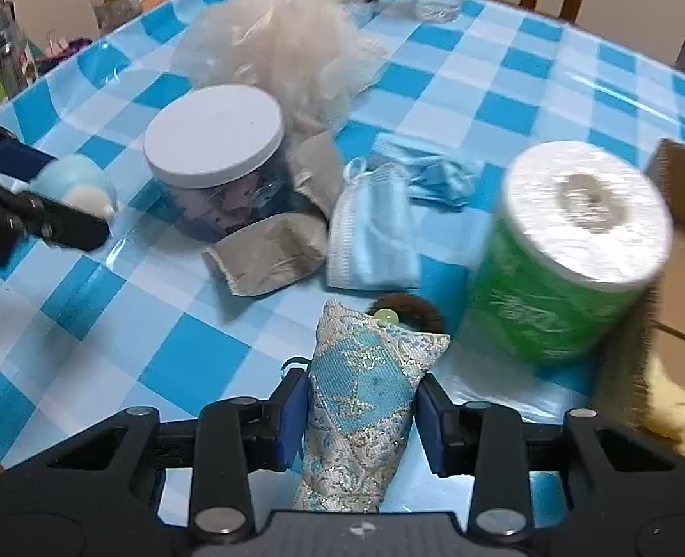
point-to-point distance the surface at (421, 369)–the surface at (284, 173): 22 centimetres
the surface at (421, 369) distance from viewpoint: 14 centimetres
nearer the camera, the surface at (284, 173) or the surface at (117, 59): the surface at (284, 173)
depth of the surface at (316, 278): 31 centimetres
